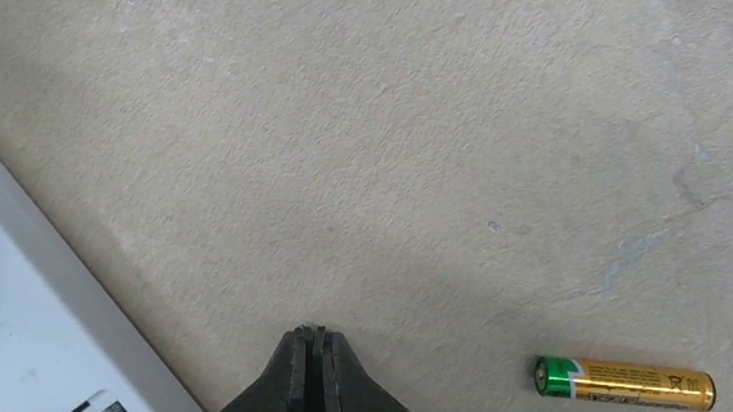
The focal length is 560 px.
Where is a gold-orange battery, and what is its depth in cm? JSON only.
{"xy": [588, 380], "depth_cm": 14.1}
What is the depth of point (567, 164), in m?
0.141
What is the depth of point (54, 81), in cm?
14.7
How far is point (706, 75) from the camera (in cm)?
13.4
